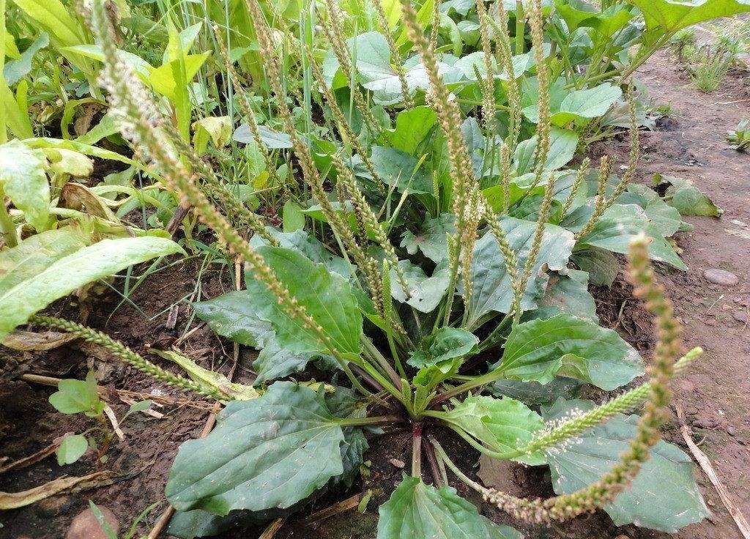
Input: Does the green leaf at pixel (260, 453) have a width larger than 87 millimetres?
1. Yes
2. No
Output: 2.
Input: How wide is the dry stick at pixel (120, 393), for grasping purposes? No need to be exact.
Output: 6 millimetres
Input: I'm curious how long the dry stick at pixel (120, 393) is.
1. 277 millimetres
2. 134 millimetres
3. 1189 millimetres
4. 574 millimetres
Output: 2.
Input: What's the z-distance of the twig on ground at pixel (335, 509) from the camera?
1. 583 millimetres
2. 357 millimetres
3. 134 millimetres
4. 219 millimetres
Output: 2.
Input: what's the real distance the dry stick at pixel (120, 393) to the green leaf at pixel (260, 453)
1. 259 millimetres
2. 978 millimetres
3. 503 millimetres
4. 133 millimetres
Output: 4.
